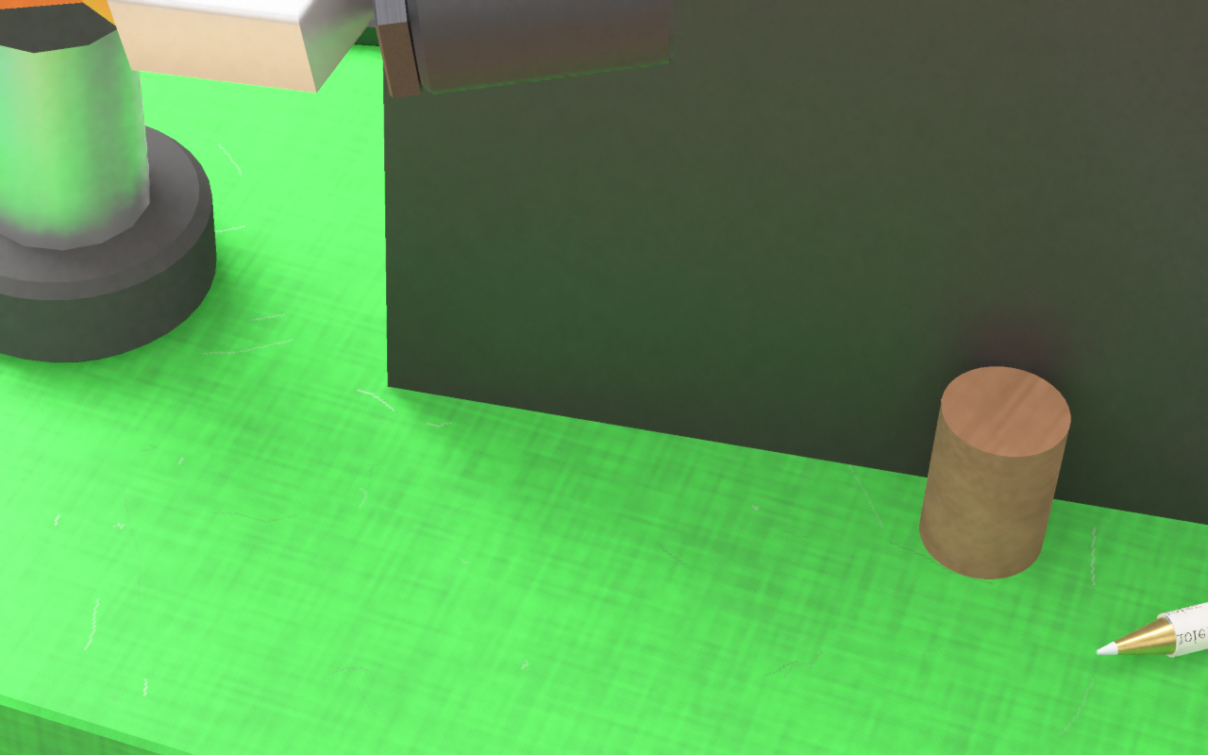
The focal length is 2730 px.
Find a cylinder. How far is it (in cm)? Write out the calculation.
Location: (993, 472)
Edge pixels: (969, 575), (1015, 369)
Size in the image = √((1015 − 969)² + (575 − 369)²) = 211 px
Physical size ≈ 6.5 cm
Depth = focal length × physical size ÷ size in the image = 2730 × 6.5 ÷ 211 = 84.1 cm
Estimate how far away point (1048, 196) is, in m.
0.785
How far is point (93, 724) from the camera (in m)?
0.783
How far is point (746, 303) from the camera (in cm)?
83.5
